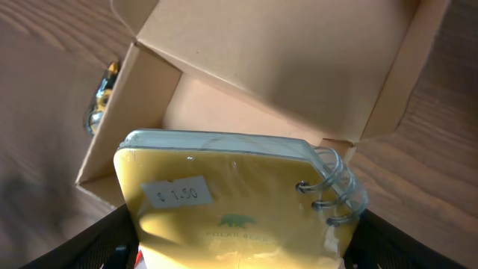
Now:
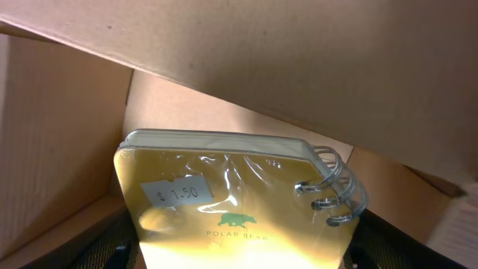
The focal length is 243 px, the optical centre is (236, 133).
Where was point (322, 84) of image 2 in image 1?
[297, 90]
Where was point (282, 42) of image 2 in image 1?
[281, 70]
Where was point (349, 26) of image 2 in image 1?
[311, 67]
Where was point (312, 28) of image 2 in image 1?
[295, 66]
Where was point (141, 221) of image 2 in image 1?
moved
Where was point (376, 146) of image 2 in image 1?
[320, 121]
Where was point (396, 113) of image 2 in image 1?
[329, 107]
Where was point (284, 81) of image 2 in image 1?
[280, 87]
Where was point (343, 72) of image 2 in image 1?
[307, 86]
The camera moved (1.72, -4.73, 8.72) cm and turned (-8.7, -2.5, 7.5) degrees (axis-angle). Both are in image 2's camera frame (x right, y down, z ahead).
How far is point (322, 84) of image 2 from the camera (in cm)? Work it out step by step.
Same point in image 1: (297, 90)
Lens distortion: small
With the camera's turn undone = (297, 90) rotated by (8.7, 2.5, -7.5) degrees = (302, 41)
Parallax in y = 41 - 84 = -43 px
Pixels from centre = 41 - 133 = -92 px
Depth = (focal length * move down - pixels from centre * move ahead) / parallax = (243 * (-4.73) - (-92) * 8.72) / (-43) = (-1149.39 - (-802.24)) / (-43) = -347.15 / (-43) = 8.1 cm
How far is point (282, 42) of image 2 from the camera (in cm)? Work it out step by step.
Same point in image 1: (281, 70)
Lens distortion: small
With the camera's turn undone = (281, 70) rotated by (8.7, 2.5, -7.5) degrees = (283, 21)
Parallax in y = 21 - 42 = -21 px
Pixels from centre = 21 - 133 = -112 px
Depth = (focal length * move down - pixels from centre * move ahead) / parallax = (243 * (-4.73) - (-112) * 8.72) / (-21) = (-1149.39 - (-976.64)) / (-21) = -172.75 / (-21) = 8.2 cm
